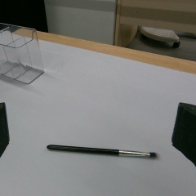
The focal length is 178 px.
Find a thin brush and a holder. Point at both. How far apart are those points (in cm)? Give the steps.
Thin brush: pixel (101, 150), depth: about 24.7 cm
Holder: pixel (10, 51), depth: about 34.5 cm
Offset across the image: about 23.1 cm
Depth offset = 34.5 - 24.7 = 9.8 cm
Total distance = sqrt(offset across the image^2 + depth offset^2) = sqrt(23.1^2 + 9.8^2) = 25.1 cm
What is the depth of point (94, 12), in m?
1.45
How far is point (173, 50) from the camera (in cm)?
162.4
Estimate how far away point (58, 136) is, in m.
0.27
